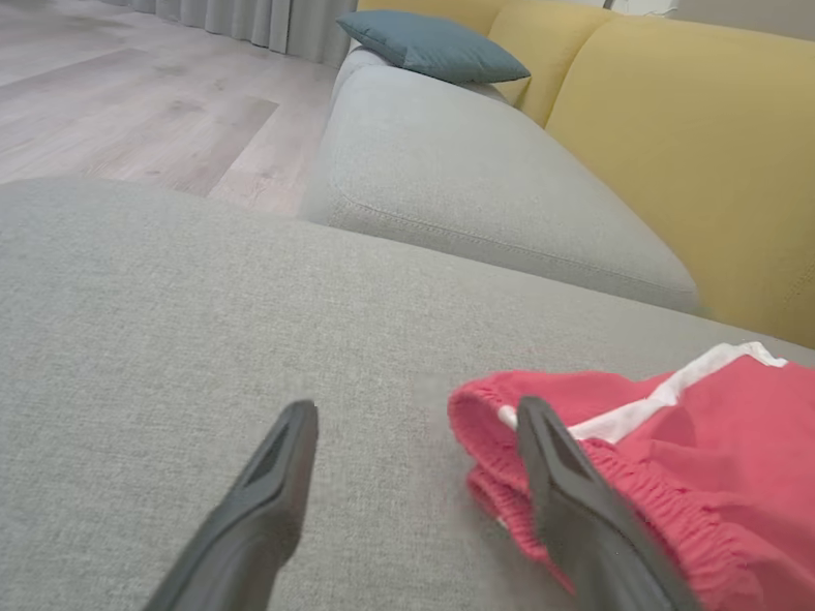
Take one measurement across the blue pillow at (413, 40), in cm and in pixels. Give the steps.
Real size ~ 65.1 cm
Opposite edges: (340, 18), (528, 75)
Apparent size = sqrt((528 - 340)**2 + (75 - 18)**2) = 196 px
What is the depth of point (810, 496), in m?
0.192
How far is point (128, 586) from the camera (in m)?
0.159
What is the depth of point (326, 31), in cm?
319.5
